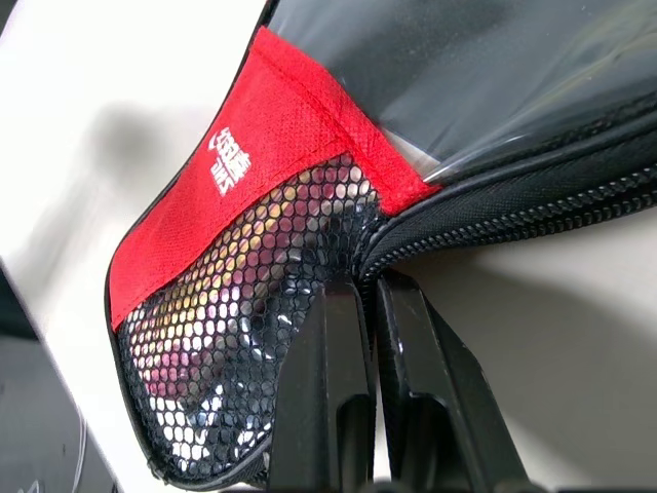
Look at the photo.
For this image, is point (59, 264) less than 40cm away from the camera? yes
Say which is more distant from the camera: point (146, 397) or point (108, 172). point (108, 172)
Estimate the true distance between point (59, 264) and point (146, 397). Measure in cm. ~18.9cm
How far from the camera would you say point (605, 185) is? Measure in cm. ~6.5cm
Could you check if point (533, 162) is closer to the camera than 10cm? yes
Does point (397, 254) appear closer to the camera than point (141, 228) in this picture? yes
